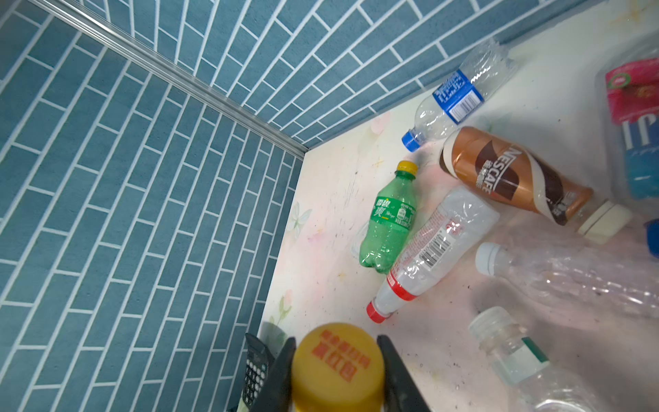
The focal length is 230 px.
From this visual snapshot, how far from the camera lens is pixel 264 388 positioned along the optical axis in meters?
0.068

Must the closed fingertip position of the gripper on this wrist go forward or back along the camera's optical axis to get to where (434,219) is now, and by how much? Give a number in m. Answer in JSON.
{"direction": "forward", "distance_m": 0.145}

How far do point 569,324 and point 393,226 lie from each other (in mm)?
188

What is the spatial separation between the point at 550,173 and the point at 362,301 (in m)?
0.287

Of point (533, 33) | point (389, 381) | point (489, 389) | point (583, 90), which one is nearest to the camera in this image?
point (389, 381)

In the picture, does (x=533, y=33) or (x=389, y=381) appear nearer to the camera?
(x=389, y=381)

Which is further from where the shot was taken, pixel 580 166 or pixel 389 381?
pixel 580 166

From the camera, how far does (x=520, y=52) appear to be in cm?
31.7

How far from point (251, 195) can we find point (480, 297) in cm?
61.1

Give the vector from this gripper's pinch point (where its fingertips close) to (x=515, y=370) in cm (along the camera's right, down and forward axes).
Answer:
(14.5, 6.5, 9.0)

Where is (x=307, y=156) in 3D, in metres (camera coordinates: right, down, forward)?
(-0.089, -0.173, 0.731)

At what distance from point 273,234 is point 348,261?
359mm

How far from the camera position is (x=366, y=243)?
0.344 meters

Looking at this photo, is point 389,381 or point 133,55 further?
point 133,55

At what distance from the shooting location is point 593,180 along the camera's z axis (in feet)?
0.731

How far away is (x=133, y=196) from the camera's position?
52.0 cm

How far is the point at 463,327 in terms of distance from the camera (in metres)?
0.264

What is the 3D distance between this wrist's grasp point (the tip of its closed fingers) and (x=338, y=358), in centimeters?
2.3

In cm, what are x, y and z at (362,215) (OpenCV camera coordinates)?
(5.3, 0.0, 45.4)

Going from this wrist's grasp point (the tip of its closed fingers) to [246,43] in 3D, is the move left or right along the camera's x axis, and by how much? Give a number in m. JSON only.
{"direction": "left", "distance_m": 0.177}

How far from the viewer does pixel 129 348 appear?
500 millimetres

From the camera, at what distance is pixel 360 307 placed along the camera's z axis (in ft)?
1.268

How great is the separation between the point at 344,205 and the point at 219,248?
0.369 meters

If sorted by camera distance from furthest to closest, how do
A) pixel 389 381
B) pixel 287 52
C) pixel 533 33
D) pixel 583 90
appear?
pixel 287 52, pixel 533 33, pixel 583 90, pixel 389 381

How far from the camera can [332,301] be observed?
44.3 centimetres

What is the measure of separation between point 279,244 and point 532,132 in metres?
0.644

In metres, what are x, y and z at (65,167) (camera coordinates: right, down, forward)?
(-0.533, -0.090, 0.458)
